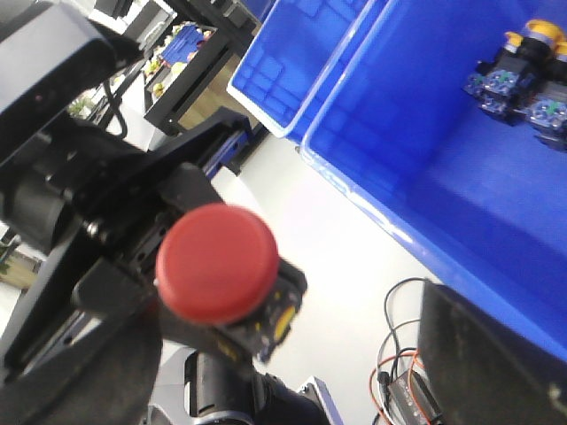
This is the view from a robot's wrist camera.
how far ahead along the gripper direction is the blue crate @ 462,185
0.371 m from the fingertips.
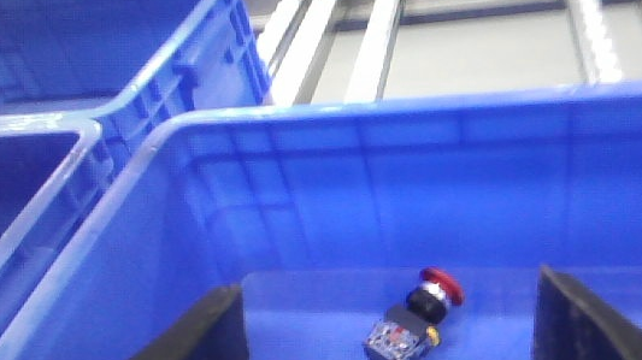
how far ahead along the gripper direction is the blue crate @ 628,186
0.277 m from the fingertips.
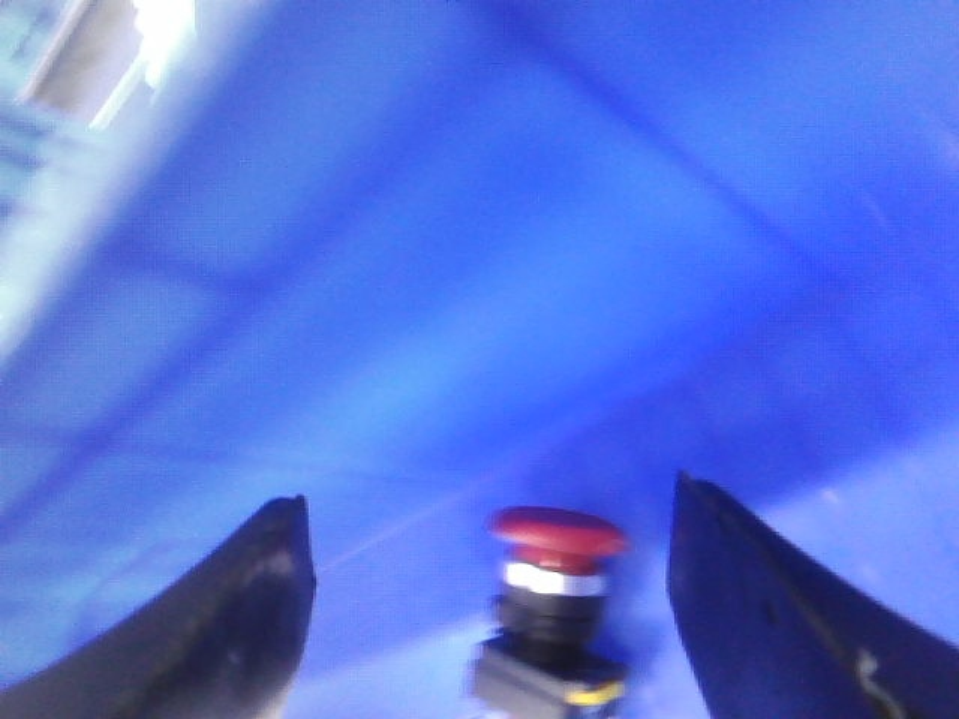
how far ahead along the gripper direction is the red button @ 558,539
0.075 m from the fingertips.
